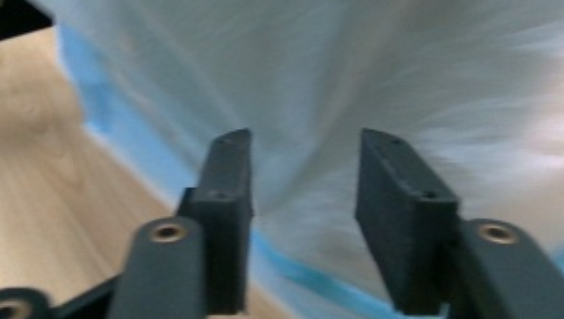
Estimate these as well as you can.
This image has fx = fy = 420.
[request] What's the distance from my viewpoint to point <443, 203> (centimetres)?
[reply] 7.3 centimetres
[request] Let me know the depth of point <238, 279>. Use centimetres.
[reply] 7.8 centimetres
[request] distance from camera to point <62, 128> (centimetres)?
[reply] 30.6 centimetres
[request] From this vantage point, how far off is point <387, 318> (centimetres)?
[reply] 17.3 centimetres
[request] How far away from the viewer does point <456, 292> sit (centimetres)?
[reply] 7.0 centimetres
[request] Give the depth of point <404, 171> relative to the camera. Use centimetres.
[reply] 8.4 centimetres
[request] Say the depth of point <429, 188>. Use centimetres.
[reply] 7.7 centimetres
[request] How far apart are point <429, 188> and point <62, 128> in real space, point to point (centimetres)?
[reply] 29.9 centimetres
